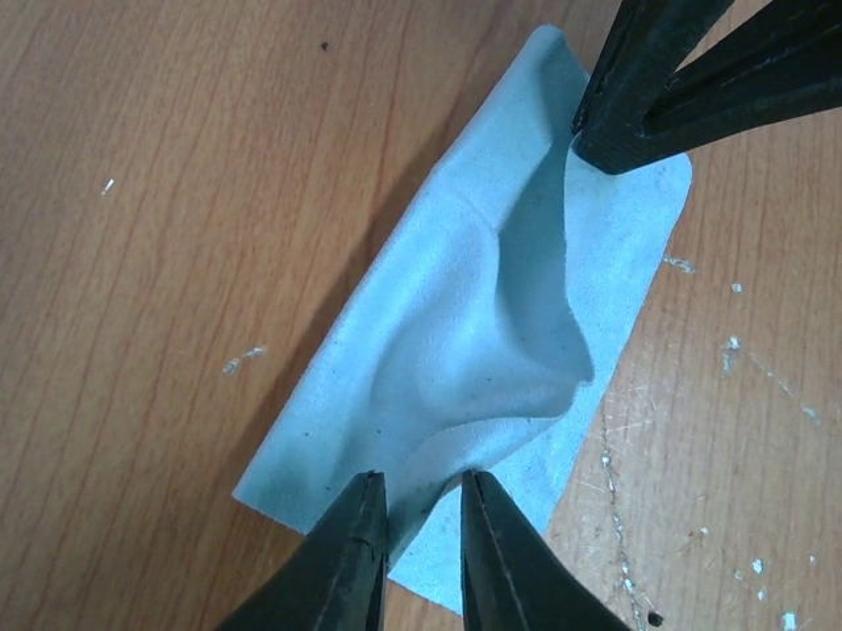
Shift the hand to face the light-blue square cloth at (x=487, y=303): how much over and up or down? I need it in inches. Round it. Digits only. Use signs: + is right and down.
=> (+1, -1)
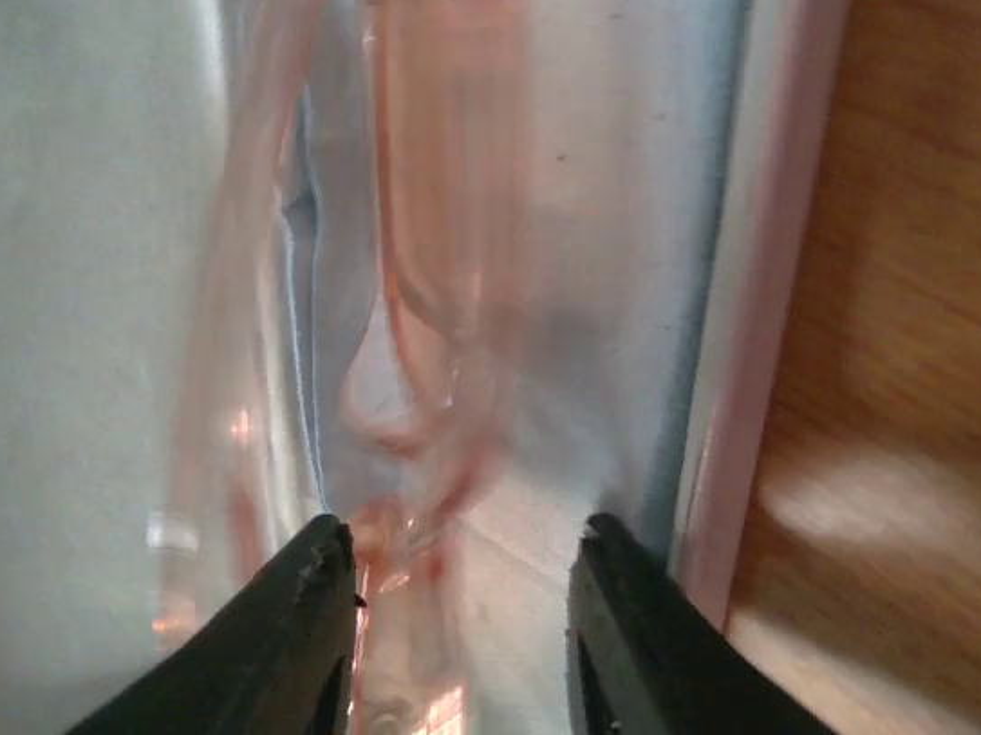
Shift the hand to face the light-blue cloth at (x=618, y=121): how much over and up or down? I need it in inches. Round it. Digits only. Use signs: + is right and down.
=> (+1, -2)
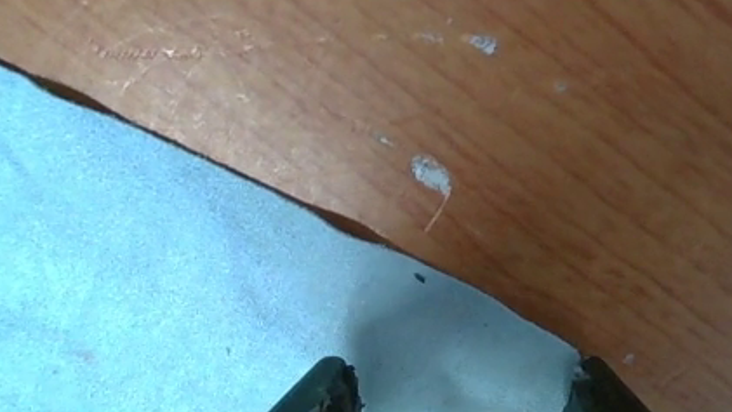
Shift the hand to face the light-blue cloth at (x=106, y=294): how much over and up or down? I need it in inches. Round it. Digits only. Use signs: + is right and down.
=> (-2, +0)
